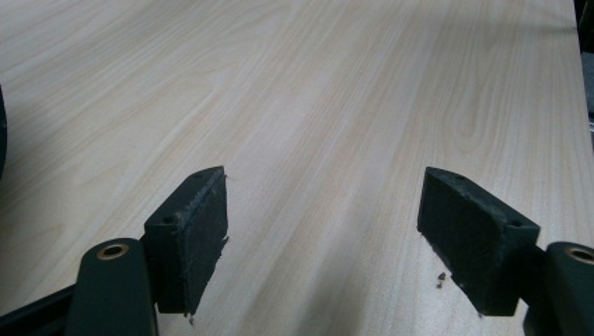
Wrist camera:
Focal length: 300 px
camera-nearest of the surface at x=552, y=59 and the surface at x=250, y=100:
the surface at x=250, y=100
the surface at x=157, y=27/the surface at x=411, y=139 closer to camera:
the surface at x=411, y=139
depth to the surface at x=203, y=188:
8.1 centimetres
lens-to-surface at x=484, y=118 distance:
19.1 centimetres
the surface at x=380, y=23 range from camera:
25.5 centimetres
